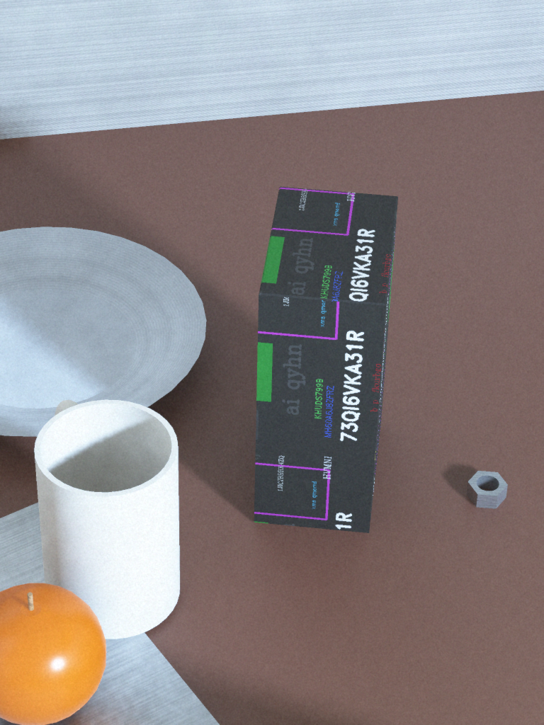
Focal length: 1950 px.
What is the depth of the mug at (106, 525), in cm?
100.4
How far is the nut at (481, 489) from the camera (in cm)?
110.0
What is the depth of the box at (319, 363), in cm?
106.8
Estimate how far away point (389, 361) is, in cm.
118.5
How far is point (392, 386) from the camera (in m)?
1.17
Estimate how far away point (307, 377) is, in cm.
100.4
